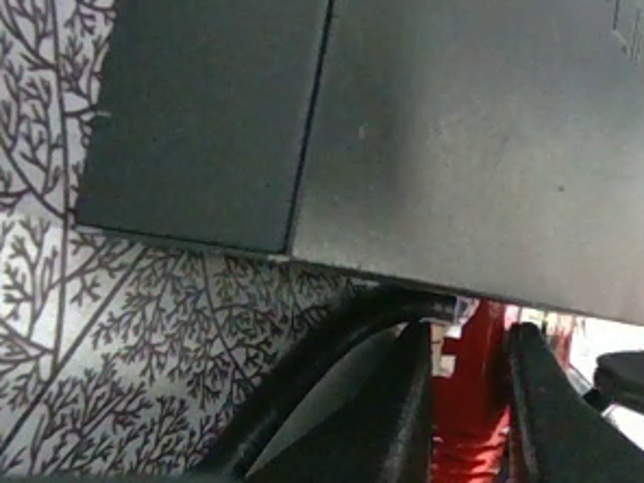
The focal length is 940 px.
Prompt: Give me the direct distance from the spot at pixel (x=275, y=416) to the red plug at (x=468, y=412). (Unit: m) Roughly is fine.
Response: The distance of the spot at pixel (x=275, y=416) from the red plug at (x=468, y=412) is about 0.03 metres.

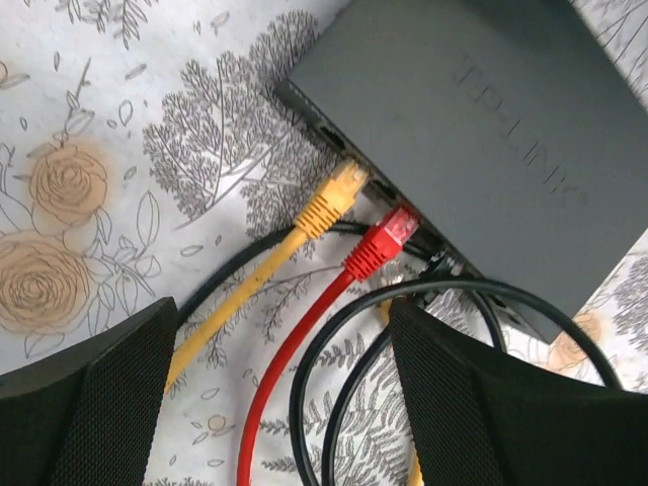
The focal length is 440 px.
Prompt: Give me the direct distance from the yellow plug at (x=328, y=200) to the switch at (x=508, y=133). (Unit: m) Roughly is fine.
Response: The distance of the yellow plug at (x=328, y=200) from the switch at (x=508, y=133) is about 0.08 metres.

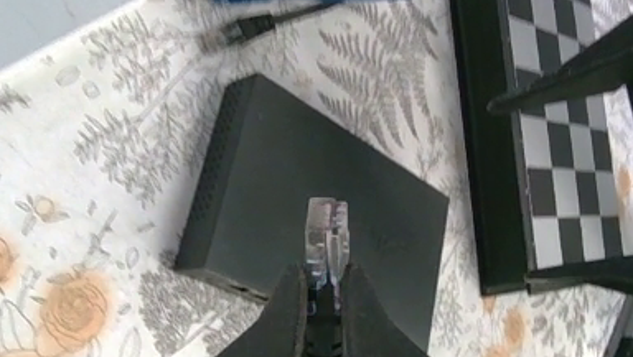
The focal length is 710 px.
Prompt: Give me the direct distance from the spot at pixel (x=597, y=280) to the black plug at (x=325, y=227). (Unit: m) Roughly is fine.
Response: The distance of the spot at pixel (x=597, y=280) from the black plug at (x=325, y=227) is about 0.24 metres.

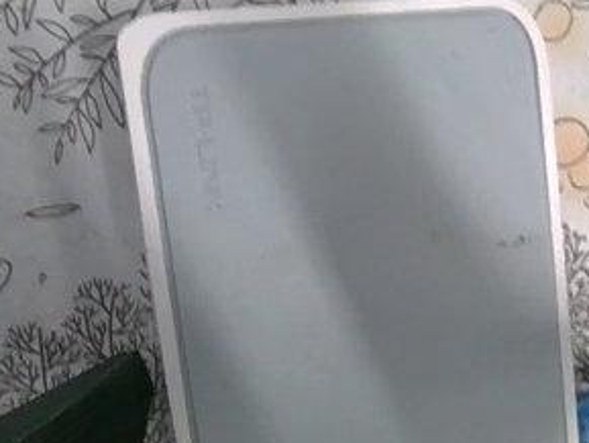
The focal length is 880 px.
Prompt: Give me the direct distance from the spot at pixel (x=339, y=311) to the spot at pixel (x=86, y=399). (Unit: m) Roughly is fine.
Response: The distance of the spot at pixel (x=339, y=311) from the spot at pixel (x=86, y=399) is about 0.04 metres.

